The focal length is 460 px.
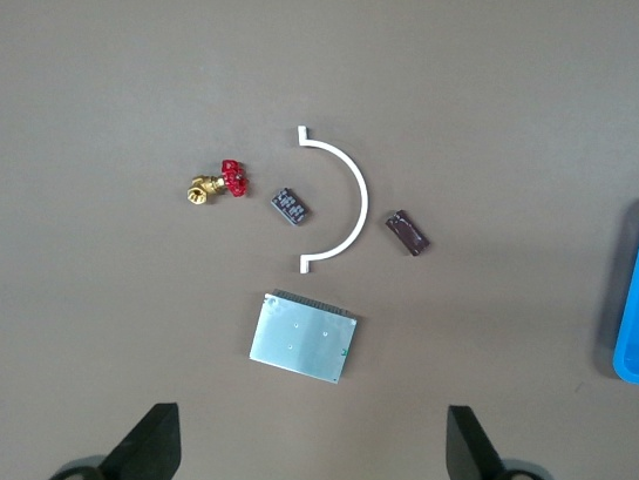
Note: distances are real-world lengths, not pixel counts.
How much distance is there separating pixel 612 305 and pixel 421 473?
377mm

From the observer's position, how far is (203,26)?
62.2 centimetres

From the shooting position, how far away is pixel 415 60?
603 millimetres

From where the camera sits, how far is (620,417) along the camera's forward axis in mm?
639

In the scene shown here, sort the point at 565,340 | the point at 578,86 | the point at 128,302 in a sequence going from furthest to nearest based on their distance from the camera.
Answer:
the point at 128,302 → the point at 565,340 → the point at 578,86

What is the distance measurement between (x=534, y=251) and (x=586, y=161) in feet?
0.455

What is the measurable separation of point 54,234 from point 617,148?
0.798 meters

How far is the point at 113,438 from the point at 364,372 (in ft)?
1.346

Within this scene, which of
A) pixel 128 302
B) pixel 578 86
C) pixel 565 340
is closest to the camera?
pixel 578 86

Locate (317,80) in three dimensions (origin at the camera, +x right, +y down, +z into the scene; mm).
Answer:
(-3, -213, 618)

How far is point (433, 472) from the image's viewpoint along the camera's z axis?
0.675 m

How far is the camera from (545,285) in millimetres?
624

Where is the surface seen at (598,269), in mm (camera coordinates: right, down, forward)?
(392, 41, 615)

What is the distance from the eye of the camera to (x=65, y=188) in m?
0.668

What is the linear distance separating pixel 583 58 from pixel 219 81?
48.2cm

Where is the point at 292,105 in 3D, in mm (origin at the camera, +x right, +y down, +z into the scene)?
(-36, -182, 625)

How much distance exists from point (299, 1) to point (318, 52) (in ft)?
0.222

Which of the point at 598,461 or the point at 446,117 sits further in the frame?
the point at 598,461

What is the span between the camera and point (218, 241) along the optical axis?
0.659m

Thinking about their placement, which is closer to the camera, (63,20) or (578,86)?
(578,86)

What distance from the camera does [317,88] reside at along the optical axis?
0.619 m

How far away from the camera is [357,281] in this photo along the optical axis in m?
0.648
